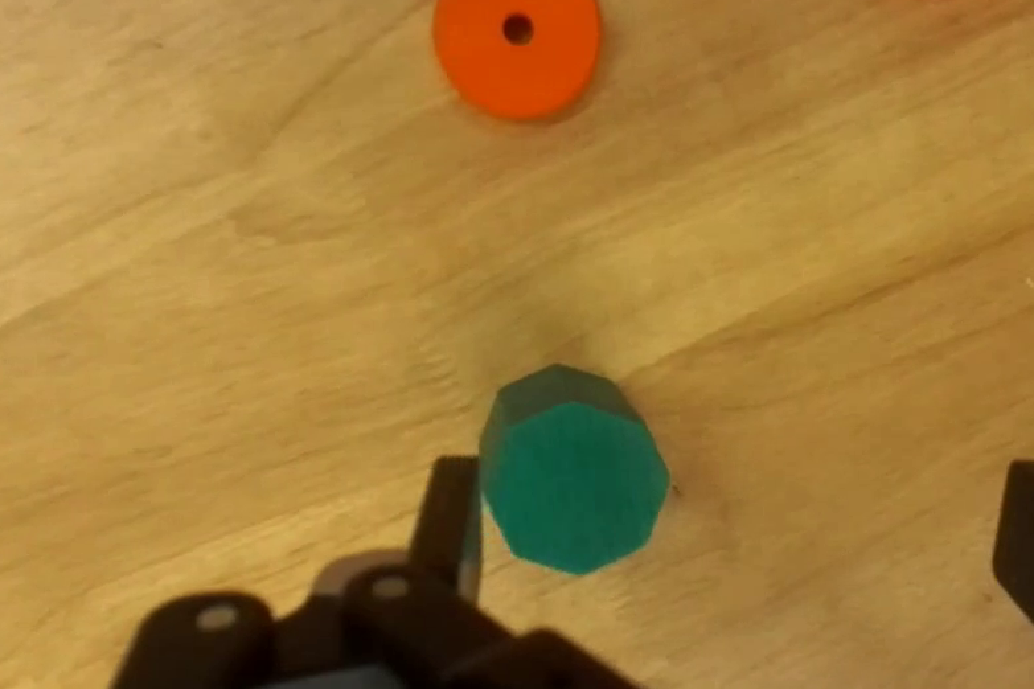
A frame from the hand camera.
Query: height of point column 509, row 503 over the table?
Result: 3.8 centimeters
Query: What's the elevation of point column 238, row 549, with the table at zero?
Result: 0.0 centimeters
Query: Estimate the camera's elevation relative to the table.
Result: 23.1 centimeters
